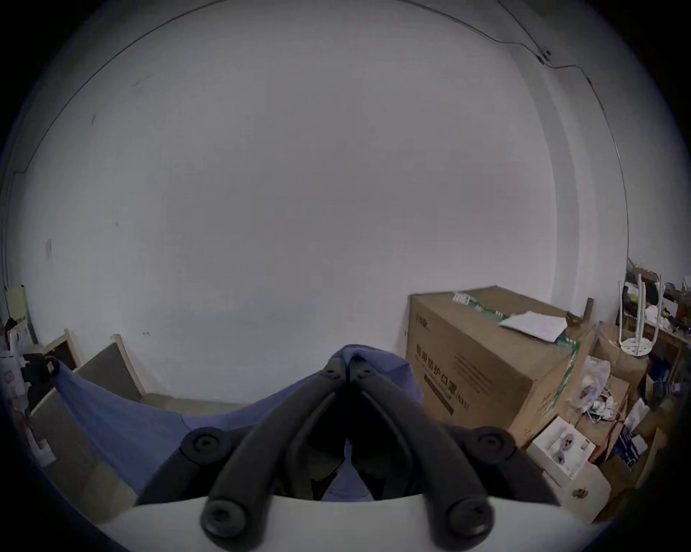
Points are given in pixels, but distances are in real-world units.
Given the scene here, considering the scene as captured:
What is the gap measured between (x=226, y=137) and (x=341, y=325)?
0.88 m

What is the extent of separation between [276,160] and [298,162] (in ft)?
0.27

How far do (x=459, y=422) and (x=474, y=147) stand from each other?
1.13m

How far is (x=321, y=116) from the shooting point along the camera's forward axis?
61.6 centimetres

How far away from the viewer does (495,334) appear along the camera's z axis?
451 millimetres

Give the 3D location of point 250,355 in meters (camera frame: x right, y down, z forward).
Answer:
(-0.402, 0.335, 0.763)

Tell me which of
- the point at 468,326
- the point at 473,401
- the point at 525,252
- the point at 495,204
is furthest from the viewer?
the point at 525,252

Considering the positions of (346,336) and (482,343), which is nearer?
(482,343)

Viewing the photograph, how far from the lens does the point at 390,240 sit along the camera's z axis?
2.504ft

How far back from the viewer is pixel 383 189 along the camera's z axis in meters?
0.72

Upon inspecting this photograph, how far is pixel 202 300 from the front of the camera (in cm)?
68.5

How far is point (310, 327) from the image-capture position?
30.87 inches

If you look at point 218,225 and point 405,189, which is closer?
point 218,225

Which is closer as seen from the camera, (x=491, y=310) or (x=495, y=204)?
(x=491, y=310)

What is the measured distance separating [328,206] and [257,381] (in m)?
0.80

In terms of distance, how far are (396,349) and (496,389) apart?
0.55 meters

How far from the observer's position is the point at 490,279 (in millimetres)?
893

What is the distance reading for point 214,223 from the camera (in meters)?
0.64

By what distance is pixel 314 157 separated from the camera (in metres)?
0.65

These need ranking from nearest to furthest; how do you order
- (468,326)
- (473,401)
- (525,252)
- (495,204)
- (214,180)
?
(473,401), (468,326), (214,180), (495,204), (525,252)

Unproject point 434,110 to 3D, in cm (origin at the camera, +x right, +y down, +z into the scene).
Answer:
(39.5, -74.0, 65.4)

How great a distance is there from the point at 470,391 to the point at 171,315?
113.8cm

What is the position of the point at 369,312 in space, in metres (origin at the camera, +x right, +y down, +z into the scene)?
(0.099, 0.148, 0.814)
